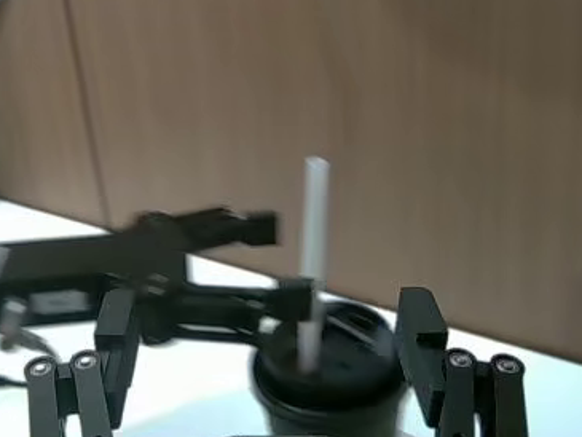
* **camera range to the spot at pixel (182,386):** 538mm.
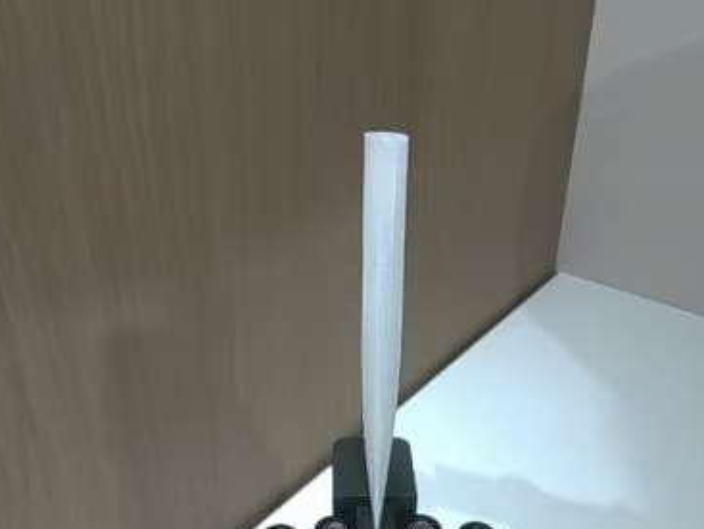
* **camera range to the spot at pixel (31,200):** 278mm.
